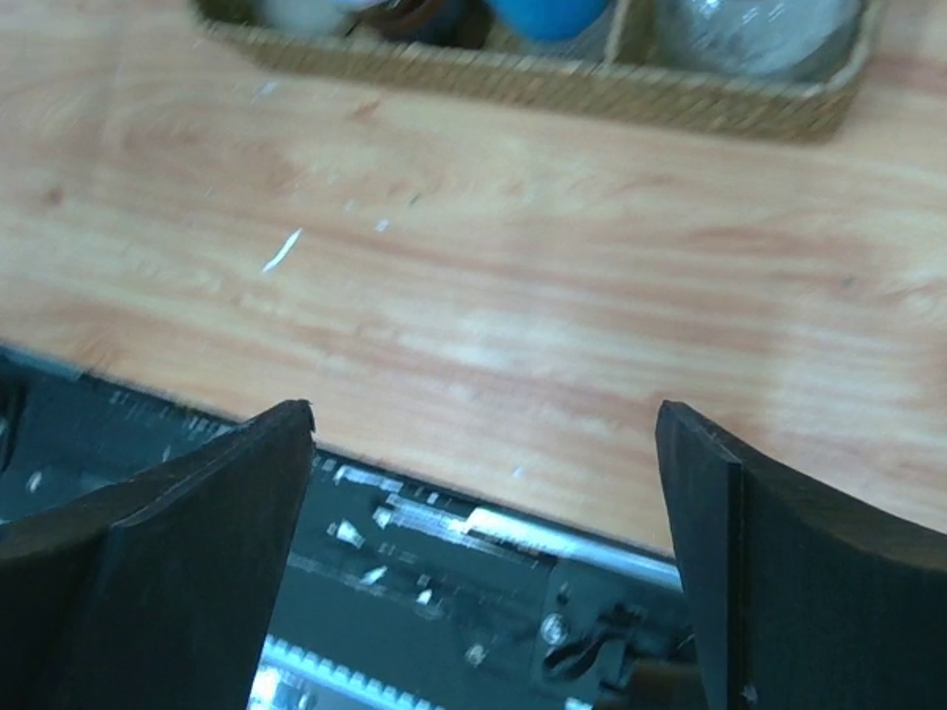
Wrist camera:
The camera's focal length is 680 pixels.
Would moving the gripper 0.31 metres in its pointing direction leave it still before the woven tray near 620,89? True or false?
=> False.
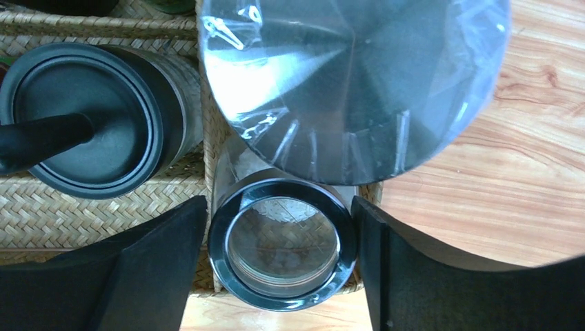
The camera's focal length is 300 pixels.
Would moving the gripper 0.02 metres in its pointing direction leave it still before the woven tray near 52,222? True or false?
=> True.
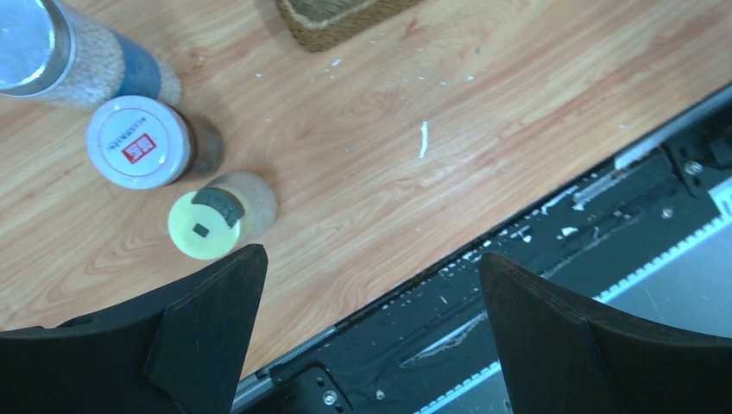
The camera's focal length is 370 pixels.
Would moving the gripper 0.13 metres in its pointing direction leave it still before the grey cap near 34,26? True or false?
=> False.
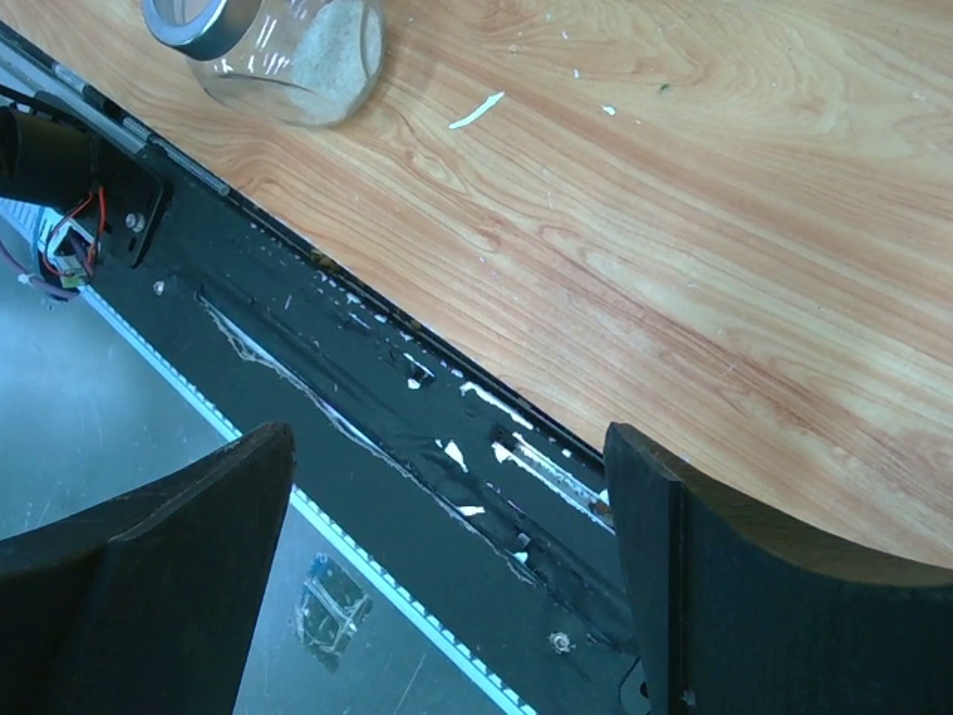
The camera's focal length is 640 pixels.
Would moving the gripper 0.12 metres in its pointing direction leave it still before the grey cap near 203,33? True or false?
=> True.
